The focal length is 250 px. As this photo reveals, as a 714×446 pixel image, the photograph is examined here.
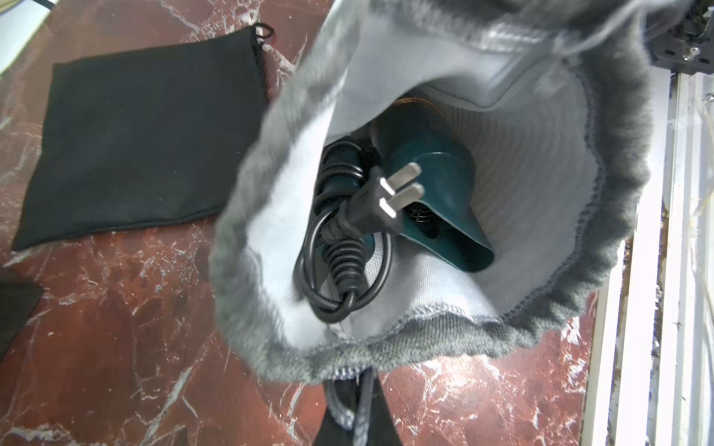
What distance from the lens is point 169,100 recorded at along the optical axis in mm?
279

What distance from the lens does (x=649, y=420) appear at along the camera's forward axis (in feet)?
0.692

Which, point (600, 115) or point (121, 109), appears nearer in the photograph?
point (600, 115)

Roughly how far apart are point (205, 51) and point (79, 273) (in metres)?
0.259

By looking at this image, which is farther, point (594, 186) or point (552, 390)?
point (552, 390)

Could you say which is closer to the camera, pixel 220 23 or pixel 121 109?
pixel 121 109

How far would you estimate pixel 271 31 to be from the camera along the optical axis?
1.008 ft

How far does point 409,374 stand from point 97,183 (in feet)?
1.155

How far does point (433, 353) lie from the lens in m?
0.081

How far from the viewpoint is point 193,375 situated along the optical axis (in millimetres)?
227

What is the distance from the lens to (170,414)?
22.0 cm

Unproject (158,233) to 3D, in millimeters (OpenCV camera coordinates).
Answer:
(-203, 11, 257)

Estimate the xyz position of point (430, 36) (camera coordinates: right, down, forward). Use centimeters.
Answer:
(1.8, -4.4, 6.3)

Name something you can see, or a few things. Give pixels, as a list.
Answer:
- dark teal hair dryer [433, 193]

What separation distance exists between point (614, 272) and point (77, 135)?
0.565 meters

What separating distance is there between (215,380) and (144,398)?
6.4 centimetres

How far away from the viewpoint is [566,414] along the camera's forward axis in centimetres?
21.5

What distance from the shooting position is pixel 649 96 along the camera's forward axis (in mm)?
65
